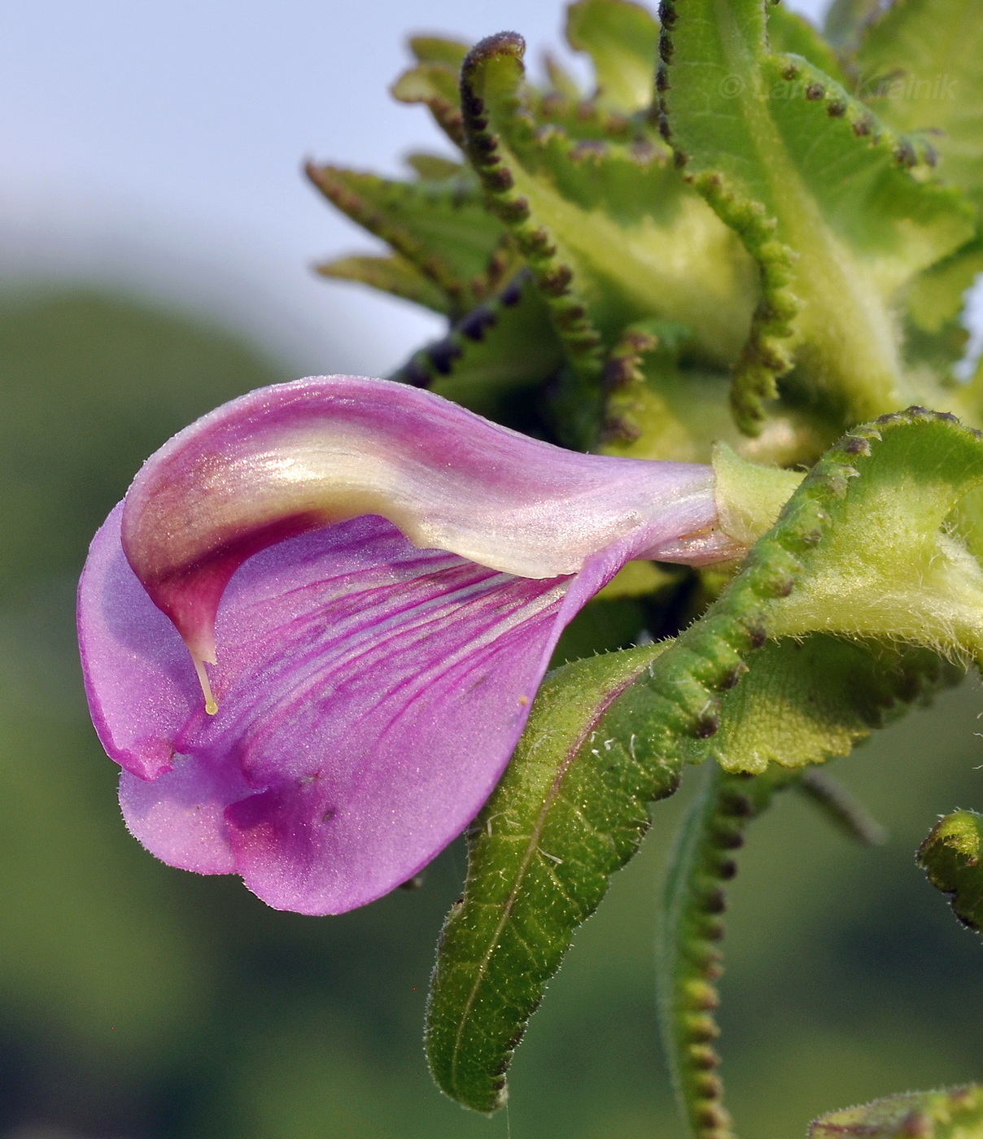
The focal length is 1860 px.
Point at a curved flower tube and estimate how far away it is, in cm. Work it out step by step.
Location: (347, 622)
Edge pixels: (120, 786), (707, 467)
Size in pixels = √((707 − 120)² + (786 − 467)²) = 668 px
Actual size ≈ 2.1 cm
Distance from the camera = focal length × actual size / size in pixels = 1860 × 2.1 / 668 = 5.8 cm
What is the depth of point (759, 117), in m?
0.07
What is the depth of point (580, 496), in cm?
6.1
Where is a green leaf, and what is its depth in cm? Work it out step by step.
Location: (535, 871)
Edge pixels: (450, 1093), (635, 649)
Size in pixels = √((635 − 450)² + (1093 − 649)²) = 481 px
Actual size ≈ 1.4 cm
Distance from the camera = focal length × actual size / size in pixels = 1860 × 1.4 / 481 = 5.4 cm
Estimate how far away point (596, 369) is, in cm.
7.1
